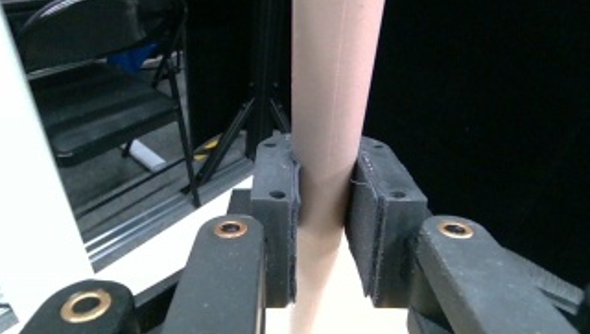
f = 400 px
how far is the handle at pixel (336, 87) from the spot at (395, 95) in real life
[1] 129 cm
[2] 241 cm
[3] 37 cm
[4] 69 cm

1

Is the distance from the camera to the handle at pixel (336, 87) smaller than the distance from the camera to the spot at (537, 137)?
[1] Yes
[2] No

1

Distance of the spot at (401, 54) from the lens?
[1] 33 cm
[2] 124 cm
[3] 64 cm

2

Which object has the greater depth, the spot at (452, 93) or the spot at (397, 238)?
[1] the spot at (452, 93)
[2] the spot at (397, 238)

1

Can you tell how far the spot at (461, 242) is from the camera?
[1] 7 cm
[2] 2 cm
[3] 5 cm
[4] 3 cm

1

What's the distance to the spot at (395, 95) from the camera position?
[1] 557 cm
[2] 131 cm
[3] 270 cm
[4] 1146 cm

2

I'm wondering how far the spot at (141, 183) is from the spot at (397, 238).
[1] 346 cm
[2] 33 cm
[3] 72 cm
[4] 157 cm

4

